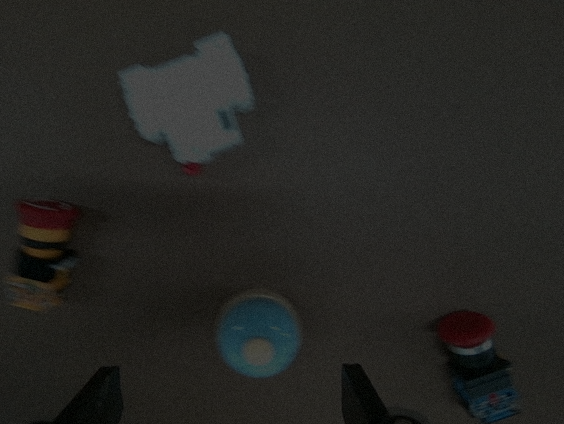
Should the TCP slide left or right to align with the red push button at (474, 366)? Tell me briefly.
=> My answer: right.
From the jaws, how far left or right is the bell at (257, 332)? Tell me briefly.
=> For the bell at (257, 332): 1.3 cm right.
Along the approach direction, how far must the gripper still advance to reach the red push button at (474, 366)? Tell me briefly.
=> Roughly 10.4 cm.
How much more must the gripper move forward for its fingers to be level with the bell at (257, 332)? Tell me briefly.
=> 10.2 cm.
